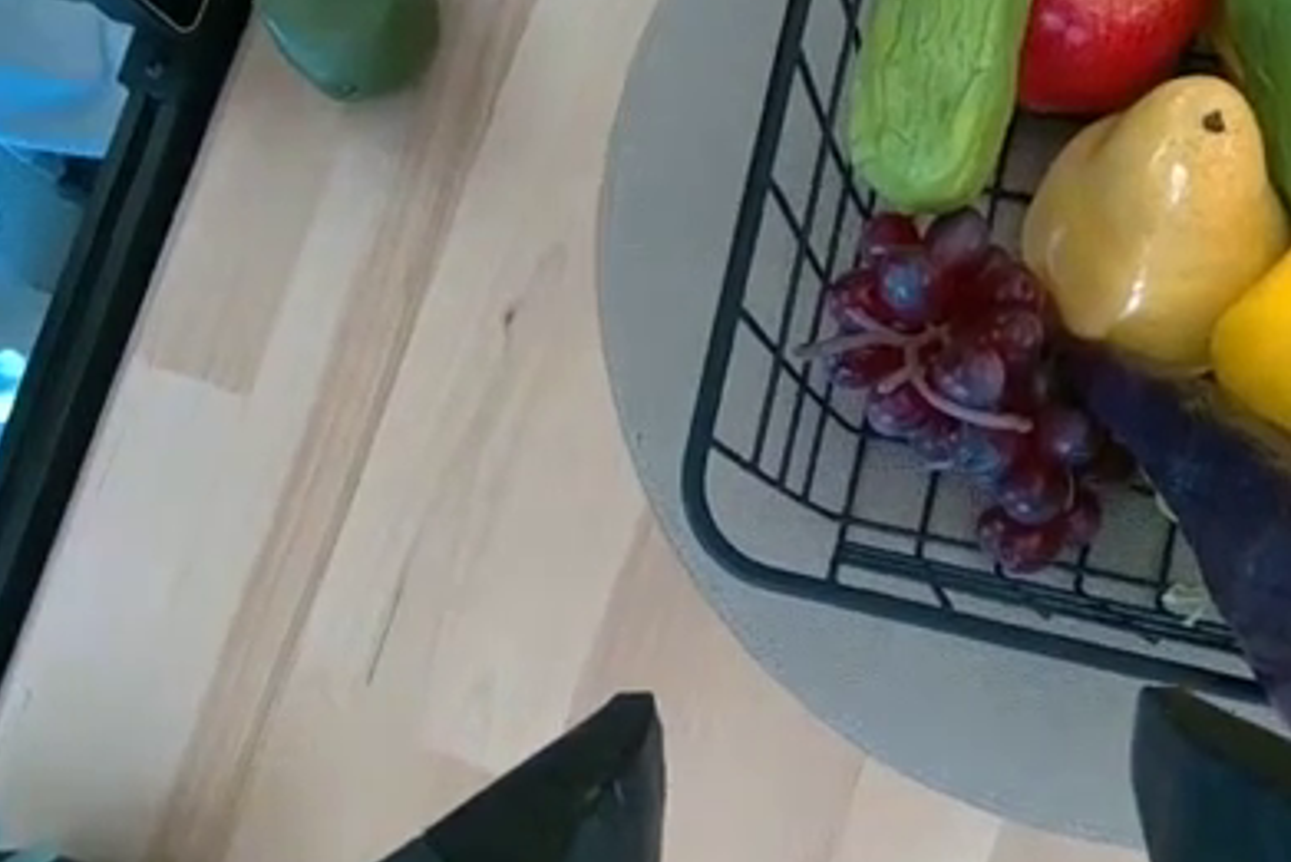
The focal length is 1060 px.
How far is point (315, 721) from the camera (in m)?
0.35
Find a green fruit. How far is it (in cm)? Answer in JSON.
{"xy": [932, 110], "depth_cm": 25.6}
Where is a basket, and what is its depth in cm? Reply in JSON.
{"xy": [830, 520], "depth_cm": 34.4}
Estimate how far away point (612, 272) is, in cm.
35.4
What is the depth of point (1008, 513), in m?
0.30
